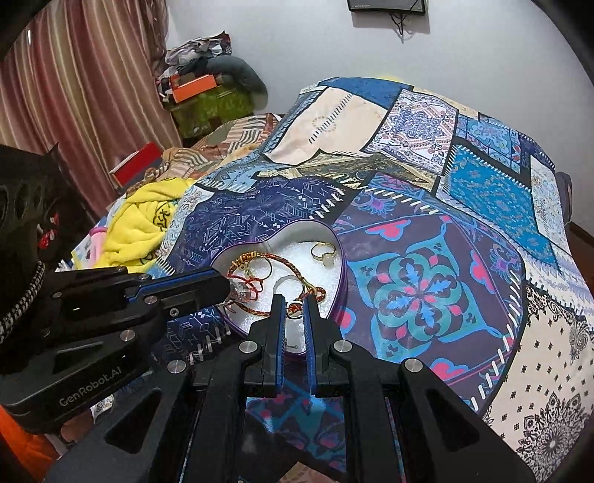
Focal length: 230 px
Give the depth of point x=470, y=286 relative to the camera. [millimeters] 135 millimeters
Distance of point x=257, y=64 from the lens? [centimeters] 122.1 centimeters
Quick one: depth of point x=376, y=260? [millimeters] 172 millimeters
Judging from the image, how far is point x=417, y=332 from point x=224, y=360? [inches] 5.1 inches
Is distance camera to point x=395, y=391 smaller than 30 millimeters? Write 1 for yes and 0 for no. 0
